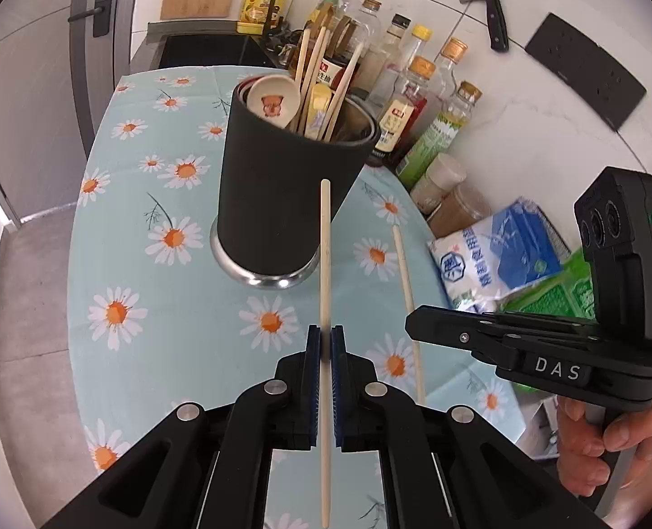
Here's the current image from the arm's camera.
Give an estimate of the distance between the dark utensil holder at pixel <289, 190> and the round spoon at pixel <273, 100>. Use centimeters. Approximately 8.6 cm.
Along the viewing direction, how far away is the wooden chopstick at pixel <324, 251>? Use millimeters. Approximately 141 mm.
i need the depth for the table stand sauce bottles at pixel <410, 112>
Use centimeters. Approximately 36.1 cm.
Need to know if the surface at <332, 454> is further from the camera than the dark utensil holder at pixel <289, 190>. Yes.
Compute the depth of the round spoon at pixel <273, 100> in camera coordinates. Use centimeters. Approximately 19.0 cm.
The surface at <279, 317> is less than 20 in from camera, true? Yes.
